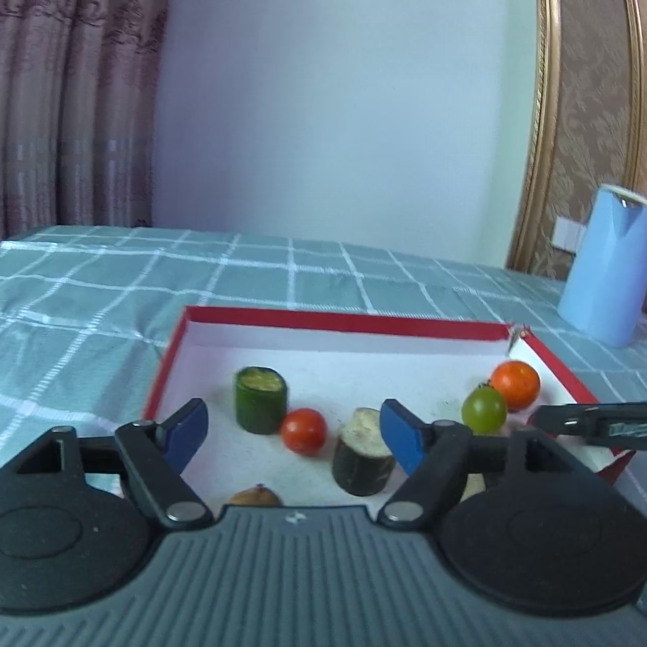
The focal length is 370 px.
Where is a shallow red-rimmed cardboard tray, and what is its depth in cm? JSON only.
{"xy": [331, 321], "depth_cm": 30.5}
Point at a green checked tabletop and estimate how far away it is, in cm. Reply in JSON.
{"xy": [57, 309], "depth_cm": 31.7}
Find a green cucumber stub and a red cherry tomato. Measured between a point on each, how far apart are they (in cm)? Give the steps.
Green cucumber stub: at (260, 401), depth ≈ 20.6 cm
Red cherry tomato: at (304, 431), depth ≈ 19.5 cm
Offset across the image ≈ 2.8 cm
Depth offset = 20.6 - 19.5 = 1.1 cm
Distance = √(offset across the image² + depth offset²) = √(2.8² + 1.1²) = 3.0 cm
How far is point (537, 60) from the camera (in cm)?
70.6
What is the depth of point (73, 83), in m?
0.711
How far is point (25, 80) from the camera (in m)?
0.543
